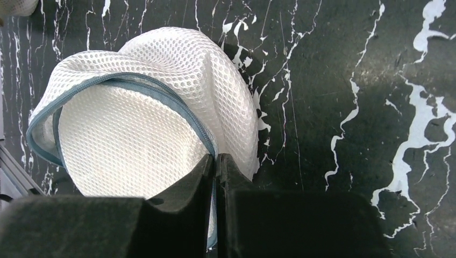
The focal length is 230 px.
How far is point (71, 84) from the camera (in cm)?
14.2
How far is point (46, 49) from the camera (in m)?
0.366
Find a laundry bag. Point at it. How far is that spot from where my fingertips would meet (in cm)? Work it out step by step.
Where the fingertips would meet: pixel (215, 158), depth: about 14.9 cm
Laundry bag: pixel (144, 107), depth: about 15.4 cm
Forward = object depth - fingertip depth = 15.4 - 14.9 = 0.5 cm
Right of the fingertips: about -4.7 cm
Down from the fingertips: about -3.3 cm
Distance = sqrt(forward^2 + right^2 + down^2) = sqrt(0.5^2 + (-4.7)^2 + (-3.3)^2) = 5.8 cm
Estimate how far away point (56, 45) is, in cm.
34.6
